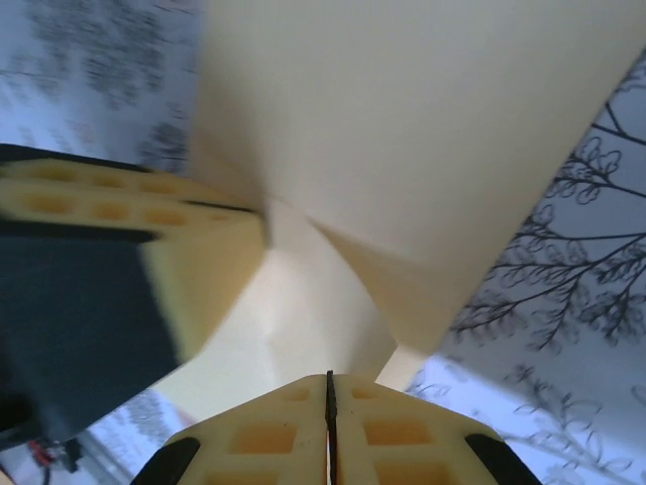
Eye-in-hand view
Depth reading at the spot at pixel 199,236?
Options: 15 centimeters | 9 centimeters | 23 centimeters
9 centimeters
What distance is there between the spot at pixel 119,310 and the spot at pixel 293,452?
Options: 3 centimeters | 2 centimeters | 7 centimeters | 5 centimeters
5 centimeters
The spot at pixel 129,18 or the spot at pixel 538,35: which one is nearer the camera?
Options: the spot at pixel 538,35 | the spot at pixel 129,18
the spot at pixel 538,35
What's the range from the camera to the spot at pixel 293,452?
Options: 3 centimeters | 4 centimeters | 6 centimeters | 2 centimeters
6 centimeters
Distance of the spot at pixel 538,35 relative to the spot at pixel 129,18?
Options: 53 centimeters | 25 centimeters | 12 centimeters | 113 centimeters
12 centimeters
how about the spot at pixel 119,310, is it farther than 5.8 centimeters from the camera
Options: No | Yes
Yes
